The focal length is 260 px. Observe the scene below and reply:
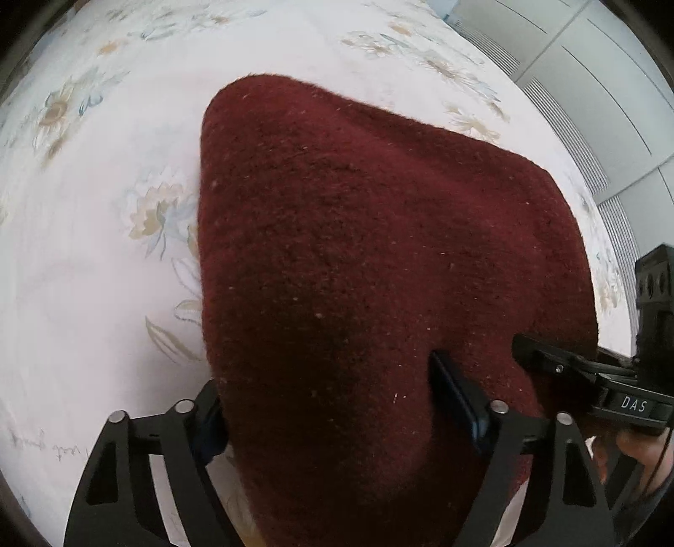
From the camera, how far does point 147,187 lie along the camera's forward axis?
0.359ft

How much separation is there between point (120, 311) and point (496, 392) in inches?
7.17

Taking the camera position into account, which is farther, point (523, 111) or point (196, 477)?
point (523, 111)

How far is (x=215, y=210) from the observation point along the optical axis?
0.291 ft

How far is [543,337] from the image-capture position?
0.120 meters

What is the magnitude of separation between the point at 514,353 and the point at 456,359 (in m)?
0.045

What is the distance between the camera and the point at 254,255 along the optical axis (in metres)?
0.081

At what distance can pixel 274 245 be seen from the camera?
8.2 cm

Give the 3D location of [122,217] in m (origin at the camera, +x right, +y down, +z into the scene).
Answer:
(-0.119, -0.036, 0.101)

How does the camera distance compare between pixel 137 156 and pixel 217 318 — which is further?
pixel 137 156

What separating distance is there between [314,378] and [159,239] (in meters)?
0.101

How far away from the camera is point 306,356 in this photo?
0.078 metres

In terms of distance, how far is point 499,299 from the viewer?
0.115 m

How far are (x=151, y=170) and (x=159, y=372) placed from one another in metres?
0.113

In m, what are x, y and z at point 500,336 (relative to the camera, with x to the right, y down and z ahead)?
(0.081, 0.027, 0.111)

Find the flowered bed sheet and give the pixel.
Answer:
[84, 274]

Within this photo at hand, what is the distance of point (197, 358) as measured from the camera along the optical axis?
3.83 inches

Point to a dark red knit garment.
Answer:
(379,236)

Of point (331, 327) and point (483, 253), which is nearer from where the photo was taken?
point (331, 327)
